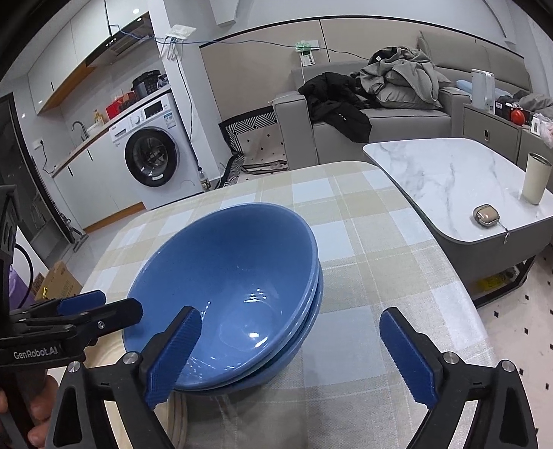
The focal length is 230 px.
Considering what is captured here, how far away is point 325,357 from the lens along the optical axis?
20.1 centimetres

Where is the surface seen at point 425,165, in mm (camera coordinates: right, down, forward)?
(496, -212, 650)

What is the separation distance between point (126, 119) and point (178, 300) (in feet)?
6.378

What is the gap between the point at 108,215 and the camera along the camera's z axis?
83.53 inches

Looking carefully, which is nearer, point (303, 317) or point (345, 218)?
point (303, 317)

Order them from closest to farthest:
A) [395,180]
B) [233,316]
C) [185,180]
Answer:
[233,316] < [395,180] < [185,180]

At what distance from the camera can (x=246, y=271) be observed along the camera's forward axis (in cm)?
24.7

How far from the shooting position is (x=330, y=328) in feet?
0.744

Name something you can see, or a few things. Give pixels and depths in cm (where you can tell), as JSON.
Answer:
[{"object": "blue bowls", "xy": [235, 288], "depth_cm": 24.6}, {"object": "marble coffee table", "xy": [450, 175], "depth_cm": 57.3}, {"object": "cup", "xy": [536, 178]}]

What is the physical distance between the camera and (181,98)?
1.464 m

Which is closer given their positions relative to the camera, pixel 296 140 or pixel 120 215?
pixel 296 140

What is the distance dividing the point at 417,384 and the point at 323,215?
340mm

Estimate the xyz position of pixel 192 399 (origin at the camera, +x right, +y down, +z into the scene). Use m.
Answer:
(-0.098, 0.188, 0.188)

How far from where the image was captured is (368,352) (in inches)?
7.56

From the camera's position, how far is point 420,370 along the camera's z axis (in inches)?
2.32

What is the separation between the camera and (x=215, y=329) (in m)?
0.216

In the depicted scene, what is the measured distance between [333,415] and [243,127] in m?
2.349

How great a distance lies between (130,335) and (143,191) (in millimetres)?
2096
